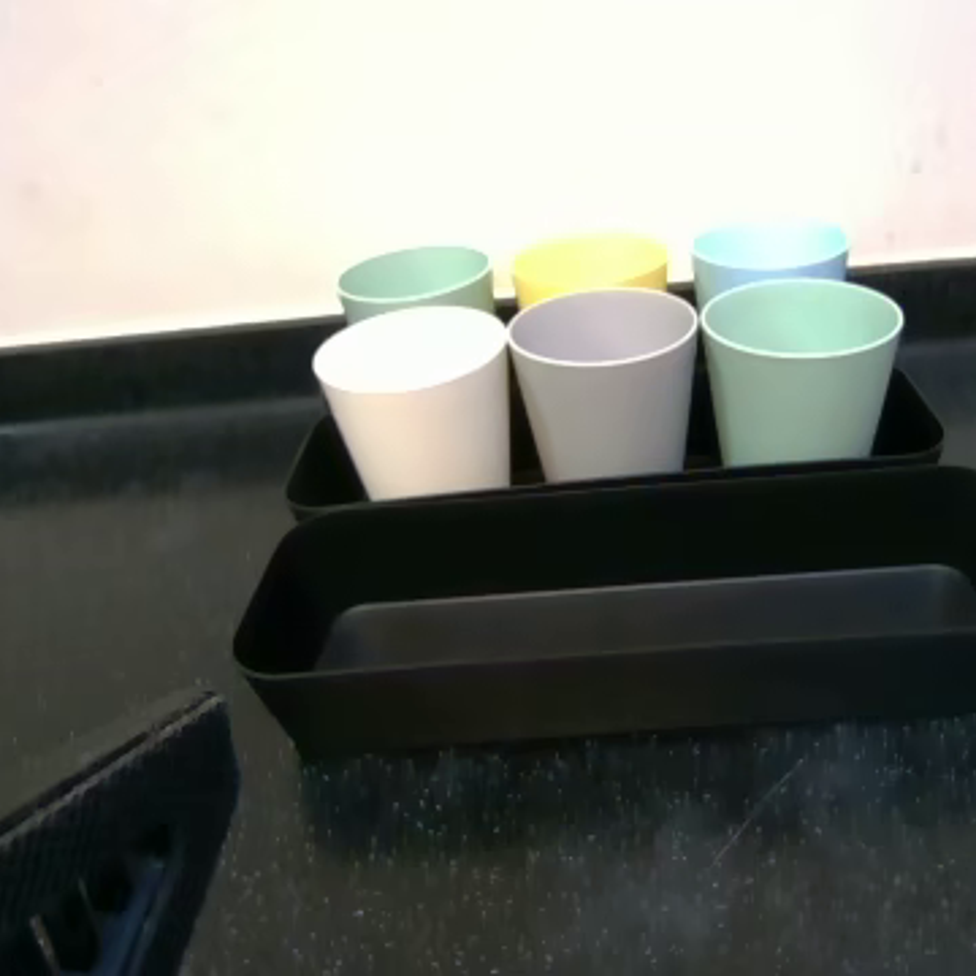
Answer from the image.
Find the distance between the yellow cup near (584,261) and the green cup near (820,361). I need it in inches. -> 6.0 inches.
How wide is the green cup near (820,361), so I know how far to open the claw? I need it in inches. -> 2.7 inches.
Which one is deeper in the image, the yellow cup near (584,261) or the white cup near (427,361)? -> The yellow cup.
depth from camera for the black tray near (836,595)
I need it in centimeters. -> 33.2 centimeters.
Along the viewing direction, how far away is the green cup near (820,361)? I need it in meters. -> 0.313 meters.
